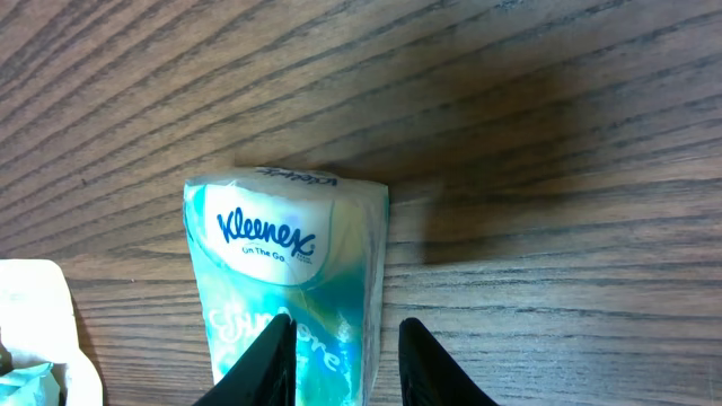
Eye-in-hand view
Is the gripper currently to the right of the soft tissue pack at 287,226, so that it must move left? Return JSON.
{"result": true}
